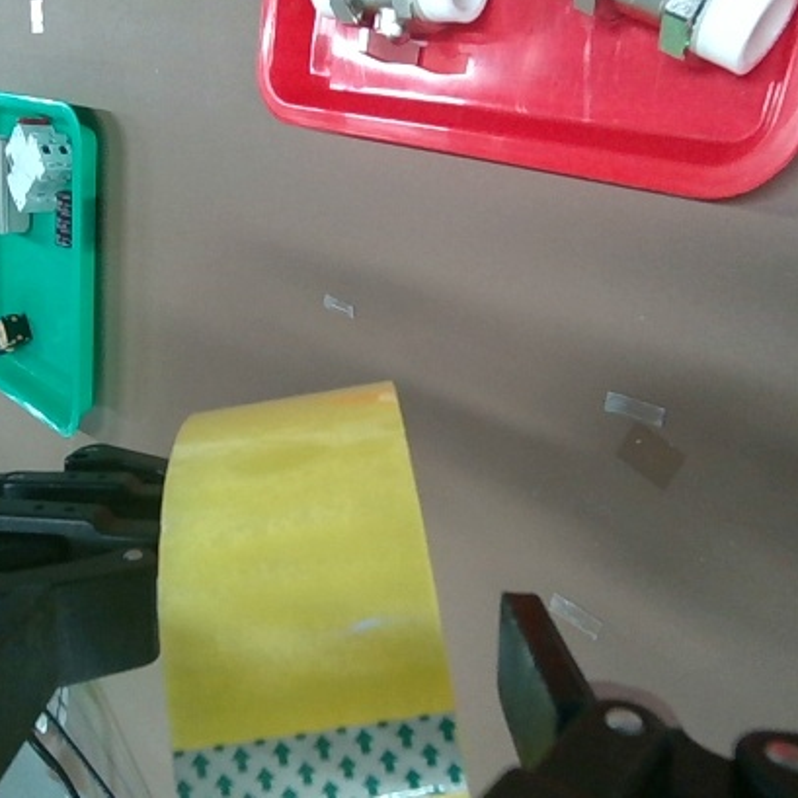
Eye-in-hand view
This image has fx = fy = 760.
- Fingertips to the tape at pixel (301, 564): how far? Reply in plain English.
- The tape at pixel (301, 564) lies roughly 0.6 in from the fingertips.
